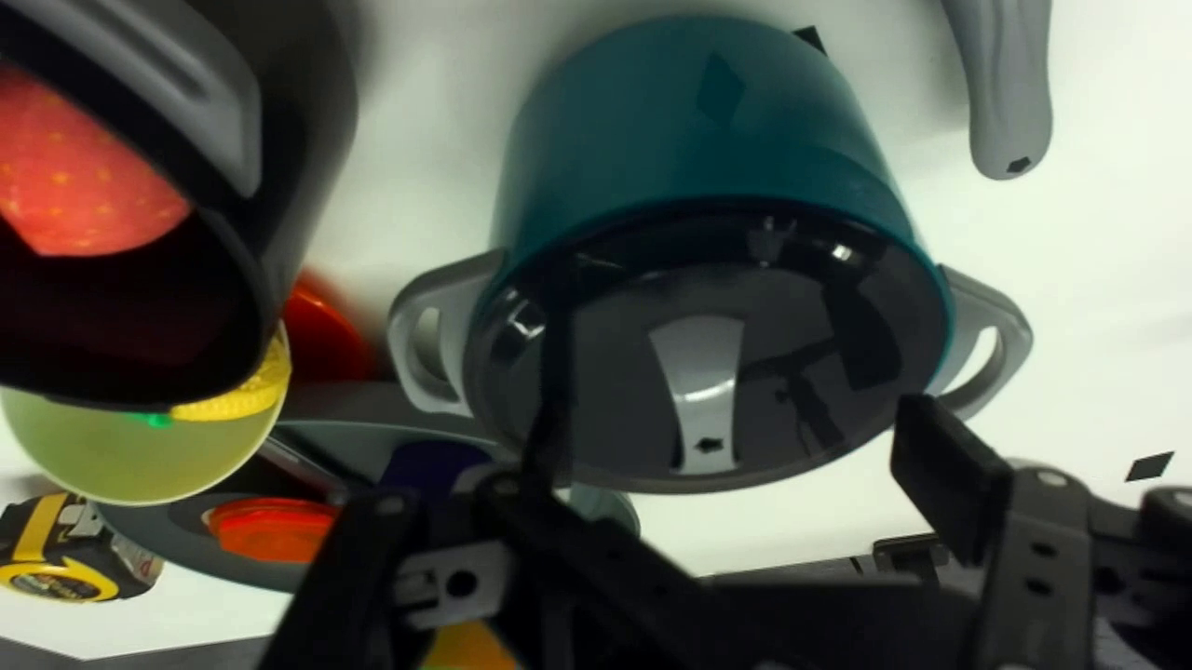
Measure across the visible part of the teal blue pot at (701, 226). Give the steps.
Actual size ≈ 12.2 cm
Edge pixels: (525, 103), (802, 470)
Size in the image = √((802 - 525)² + (470 - 103)²) = 460 px
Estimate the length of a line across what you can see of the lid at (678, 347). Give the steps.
Actual size ≈ 10.5 cm
Edge pixels: (467, 351), (945, 342)
Size in the image = √((945 - 467)² + (351 - 342)²) = 478 px
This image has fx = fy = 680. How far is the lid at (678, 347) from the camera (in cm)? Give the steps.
Distance from the camera = focal length · actual size / size in the image = 680 · 10.5 / 478 = 14.9 cm
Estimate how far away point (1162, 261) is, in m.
0.25
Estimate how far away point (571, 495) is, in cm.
34.6
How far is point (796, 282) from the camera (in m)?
0.13
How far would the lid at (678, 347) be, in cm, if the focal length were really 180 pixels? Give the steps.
Distance from the camera = focal length · actual size / size in the image = 180 · 10.5 / 478 = 4.0 cm
